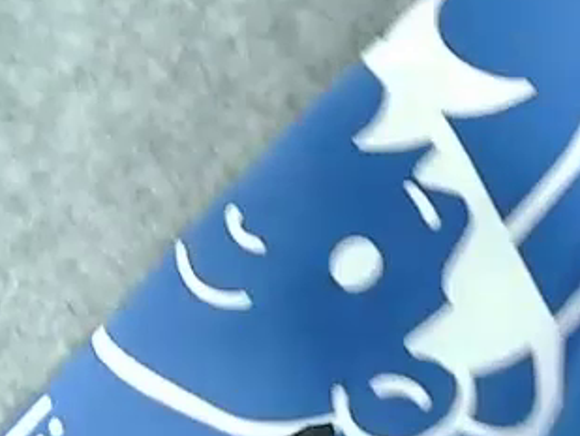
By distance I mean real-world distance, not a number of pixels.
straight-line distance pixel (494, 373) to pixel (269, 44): 3.5 inches.
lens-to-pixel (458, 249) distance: 6.8 inches.
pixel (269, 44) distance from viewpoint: 7.8 inches.
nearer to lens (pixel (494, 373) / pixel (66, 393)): Pixel (494, 373).
